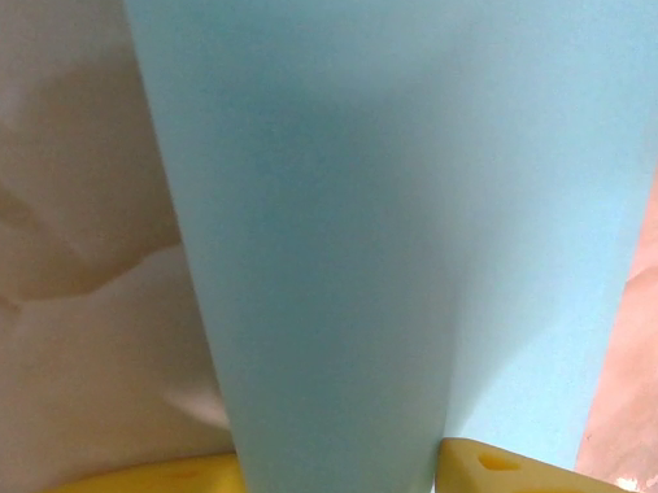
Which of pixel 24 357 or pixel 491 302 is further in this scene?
pixel 491 302

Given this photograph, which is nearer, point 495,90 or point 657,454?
point 495,90

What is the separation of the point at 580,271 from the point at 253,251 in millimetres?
62

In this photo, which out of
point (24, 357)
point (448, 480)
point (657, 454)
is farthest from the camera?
point (657, 454)

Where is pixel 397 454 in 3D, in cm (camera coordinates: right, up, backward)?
(1.2, -3.7, -8.8)

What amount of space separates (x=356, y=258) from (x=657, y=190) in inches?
2.38

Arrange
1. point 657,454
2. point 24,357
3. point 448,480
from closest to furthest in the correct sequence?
point 24,357
point 448,480
point 657,454

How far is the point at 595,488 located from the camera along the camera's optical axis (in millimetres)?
69

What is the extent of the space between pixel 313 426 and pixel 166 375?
2.5cm

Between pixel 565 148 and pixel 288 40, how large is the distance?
45 millimetres

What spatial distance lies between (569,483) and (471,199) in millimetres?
43

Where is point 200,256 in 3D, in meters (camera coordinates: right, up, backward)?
(-0.015, -0.001, -0.062)

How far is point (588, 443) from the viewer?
0.128m

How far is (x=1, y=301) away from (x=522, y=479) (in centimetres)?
7.0

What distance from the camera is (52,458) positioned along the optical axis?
0.064 m

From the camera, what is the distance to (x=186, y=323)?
0.063 metres

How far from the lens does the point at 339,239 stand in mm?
66

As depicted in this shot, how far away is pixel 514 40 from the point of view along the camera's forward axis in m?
0.063

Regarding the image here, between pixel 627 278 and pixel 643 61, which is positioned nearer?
pixel 643 61

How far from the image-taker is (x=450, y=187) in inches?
2.73

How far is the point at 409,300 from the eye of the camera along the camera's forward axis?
75 millimetres

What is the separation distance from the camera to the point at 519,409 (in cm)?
10.4

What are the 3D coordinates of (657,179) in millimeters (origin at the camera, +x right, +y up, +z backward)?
(57, 12, -89)
